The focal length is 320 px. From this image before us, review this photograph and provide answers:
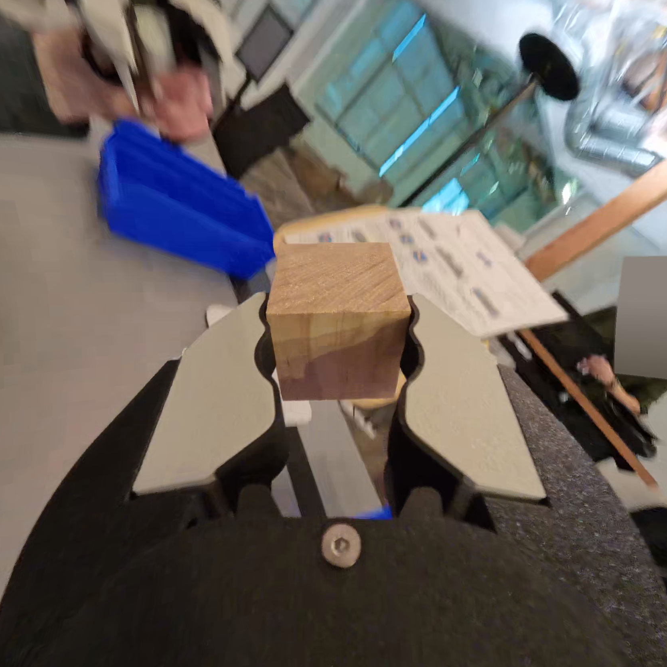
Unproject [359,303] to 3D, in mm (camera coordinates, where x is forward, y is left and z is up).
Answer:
(113, -9, 11)

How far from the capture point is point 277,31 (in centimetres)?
153.8

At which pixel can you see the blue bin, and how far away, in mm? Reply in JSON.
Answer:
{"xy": [175, 208], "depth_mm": 497}

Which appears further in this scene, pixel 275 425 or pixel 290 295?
pixel 290 295

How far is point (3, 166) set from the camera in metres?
0.44

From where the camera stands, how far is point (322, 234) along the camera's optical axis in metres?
0.54

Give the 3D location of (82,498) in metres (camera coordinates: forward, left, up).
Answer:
(0.060, 0.045, -0.030)

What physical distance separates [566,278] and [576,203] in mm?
895

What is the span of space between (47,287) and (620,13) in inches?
143.92

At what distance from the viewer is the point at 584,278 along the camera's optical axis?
3.30 meters

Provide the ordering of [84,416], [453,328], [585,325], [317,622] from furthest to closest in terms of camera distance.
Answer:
[585,325] → [84,416] → [453,328] → [317,622]

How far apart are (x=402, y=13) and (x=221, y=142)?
5.15 meters

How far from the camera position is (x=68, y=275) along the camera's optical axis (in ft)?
1.35

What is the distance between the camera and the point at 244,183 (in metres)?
3.11

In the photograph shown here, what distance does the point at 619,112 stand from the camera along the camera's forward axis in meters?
2.66

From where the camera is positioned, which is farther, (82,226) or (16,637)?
(82,226)

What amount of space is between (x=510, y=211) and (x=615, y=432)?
14.816ft

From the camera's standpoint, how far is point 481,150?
4503 millimetres
